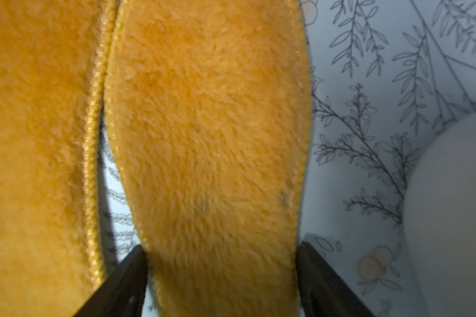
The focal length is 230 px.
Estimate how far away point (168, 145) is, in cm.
9.1
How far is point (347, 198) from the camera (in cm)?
9.7
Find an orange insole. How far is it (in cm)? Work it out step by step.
Position in the image: (208, 97)
Edges: (106, 124), (310, 124)
Apparent size = 310 - 106 = 204 px
Actual size ≈ 8.3 cm
Distance = focal length · actual size / apparent size = 230 · 8.3 / 204 = 9.4 cm
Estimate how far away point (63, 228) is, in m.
0.090
